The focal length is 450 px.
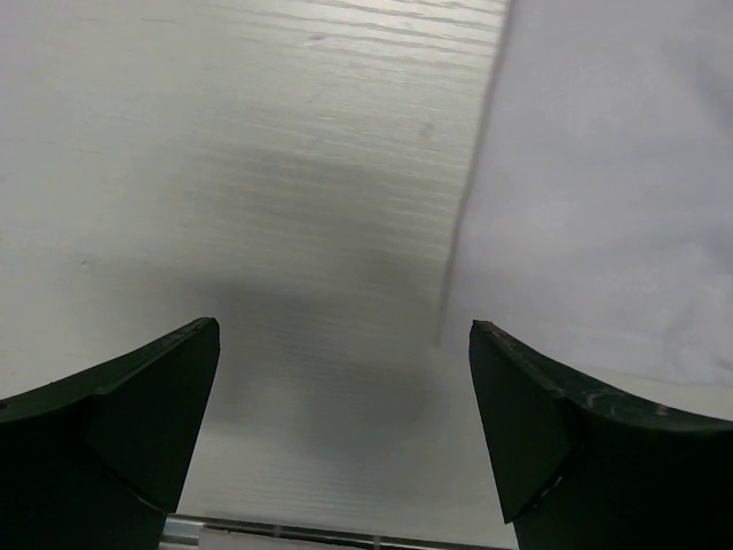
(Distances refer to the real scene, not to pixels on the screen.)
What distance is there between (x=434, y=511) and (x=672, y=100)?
20.8 cm

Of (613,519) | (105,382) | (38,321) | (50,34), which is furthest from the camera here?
(38,321)

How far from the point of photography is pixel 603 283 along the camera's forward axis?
7.15 inches

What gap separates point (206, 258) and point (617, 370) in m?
0.18

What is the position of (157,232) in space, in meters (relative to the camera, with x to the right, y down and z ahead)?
(-0.078, -0.018, 0.174)

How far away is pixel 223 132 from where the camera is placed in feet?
0.53

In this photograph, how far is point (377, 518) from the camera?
0.23 metres

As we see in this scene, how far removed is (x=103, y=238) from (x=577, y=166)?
183mm

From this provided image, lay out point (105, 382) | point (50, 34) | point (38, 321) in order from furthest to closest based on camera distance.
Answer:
1. point (38, 321)
2. point (50, 34)
3. point (105, 382)

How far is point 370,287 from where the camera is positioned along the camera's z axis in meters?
0.18

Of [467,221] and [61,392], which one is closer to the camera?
[61,392]

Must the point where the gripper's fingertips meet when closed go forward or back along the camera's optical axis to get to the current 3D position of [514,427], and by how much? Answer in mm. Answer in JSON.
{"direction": "back", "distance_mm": 45}

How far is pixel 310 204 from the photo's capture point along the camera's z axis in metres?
0.17

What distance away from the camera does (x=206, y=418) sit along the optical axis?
0.21 meters

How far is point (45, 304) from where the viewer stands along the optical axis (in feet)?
0.61

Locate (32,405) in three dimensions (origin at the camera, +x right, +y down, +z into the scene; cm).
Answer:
(-5.7, 2.2, 7.8)

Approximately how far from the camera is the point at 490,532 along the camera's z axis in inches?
9.17

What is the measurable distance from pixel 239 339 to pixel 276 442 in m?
0.06

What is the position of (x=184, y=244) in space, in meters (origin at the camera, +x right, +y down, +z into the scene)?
(-0.068, -0.014, 0.176)

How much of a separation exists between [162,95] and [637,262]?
0.19 metres

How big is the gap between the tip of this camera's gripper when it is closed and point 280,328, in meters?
0.05

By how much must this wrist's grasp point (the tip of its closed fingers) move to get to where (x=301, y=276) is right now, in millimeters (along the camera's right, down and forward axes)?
(-17, -18, 31)

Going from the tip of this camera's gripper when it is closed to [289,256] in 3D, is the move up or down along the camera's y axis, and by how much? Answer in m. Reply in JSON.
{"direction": "up", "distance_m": 0.026}

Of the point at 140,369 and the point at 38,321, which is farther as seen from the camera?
the point at 38,321

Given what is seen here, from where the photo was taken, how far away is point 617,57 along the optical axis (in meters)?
0.15

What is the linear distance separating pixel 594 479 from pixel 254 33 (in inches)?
6.12
